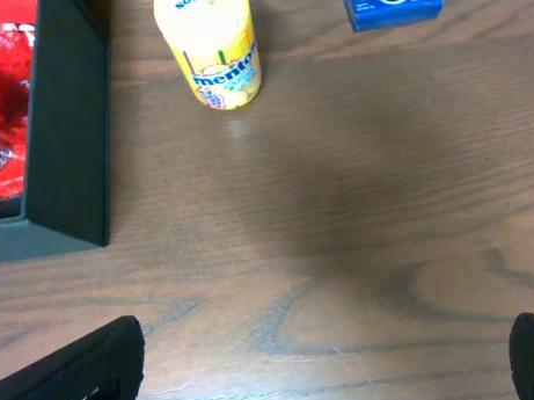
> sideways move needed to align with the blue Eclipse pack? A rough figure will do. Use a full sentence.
Seen from the wrist camera, the blue Eclipse pack is offset from the fingertips by 36 mm to the right.
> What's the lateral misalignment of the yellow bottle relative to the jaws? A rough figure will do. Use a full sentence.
Compared with the fingertips, the yellow bottle sits off to the side by 68 mm to the left.
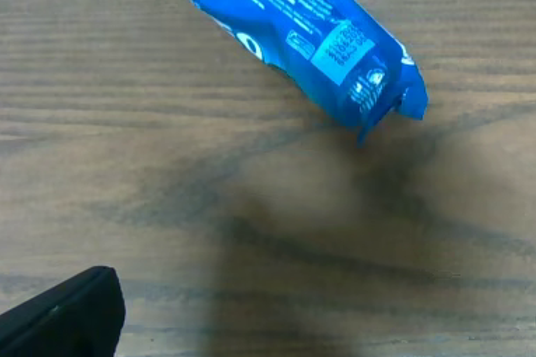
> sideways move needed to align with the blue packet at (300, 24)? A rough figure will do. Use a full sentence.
Seen from the wrist camera, the blue packet is offset from the fingertips by 10 mm to the left.
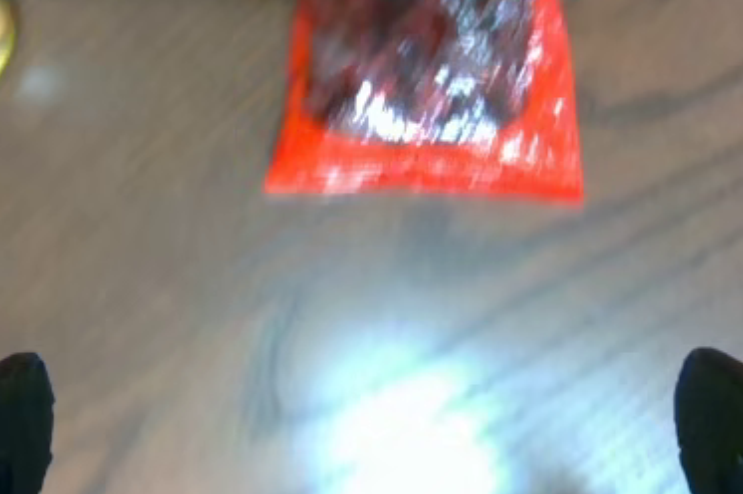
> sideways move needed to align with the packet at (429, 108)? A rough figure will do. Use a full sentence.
Seen from the wrist camera, the packet is offset from the fingertips by 24 mm to the right.
